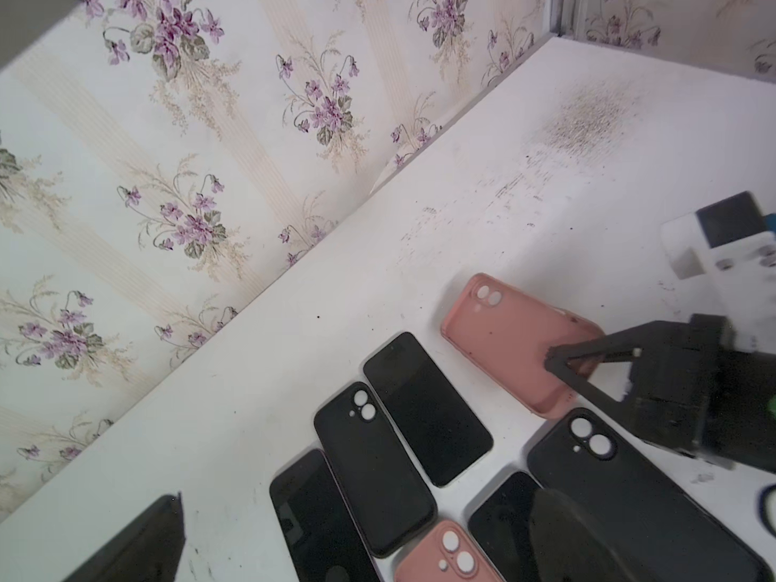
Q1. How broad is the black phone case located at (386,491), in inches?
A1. ~3.0 in

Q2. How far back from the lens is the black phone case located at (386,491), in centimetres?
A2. ~34.9 cm

